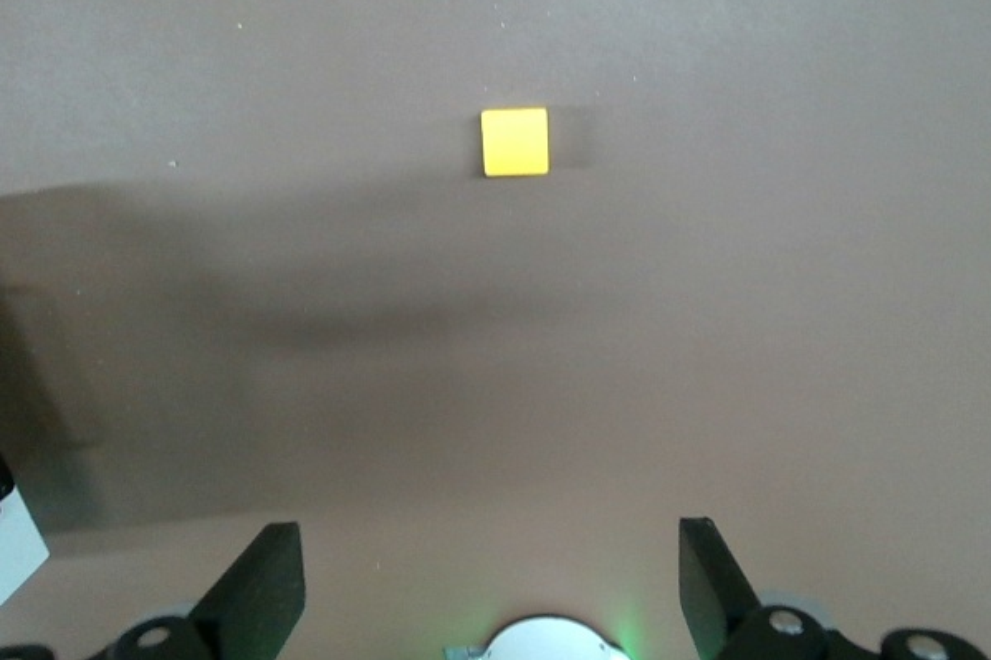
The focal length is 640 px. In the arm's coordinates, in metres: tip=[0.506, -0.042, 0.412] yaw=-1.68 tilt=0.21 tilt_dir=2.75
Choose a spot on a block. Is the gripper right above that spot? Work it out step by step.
Block: at (513, 133)
Where the gripper would land: (543, 216)
Offset right in the picture ~ -0.020 m
Offset up in the picture ~ 0.074 m
Picture right, in the arm's axes = (cos(yaw), sin(yaw)) = (cos(-1.68), sin(-1.68)) = (-0.109, -0.994)
Picture up, in the arm's axes = (-sin(yaw), cos(yaw)) = (0.994, -0.109)
Move = offset right * picture right + offset up * picture up = -0.020 * (-0.109, -0.994) + 0.074 * (0.994, -0.109) = (0.076, 0.012) m
Target = tip + move = (0.506, -0.042) + (0.076, 0.012) = (0.582, -0.030) m
Length of the move = sqrt(0.076**2 + 0.012**2) = 0.077 m
Lined up (within 0.02 m)? 0.077 >= 0.02, so no
